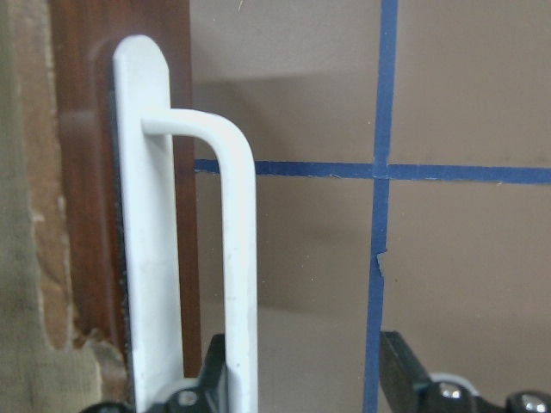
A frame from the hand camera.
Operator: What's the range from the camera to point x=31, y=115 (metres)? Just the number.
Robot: 0.120
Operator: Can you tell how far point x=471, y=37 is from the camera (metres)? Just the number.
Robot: 0.234
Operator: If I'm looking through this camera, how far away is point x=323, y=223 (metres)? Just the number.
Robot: 0.272
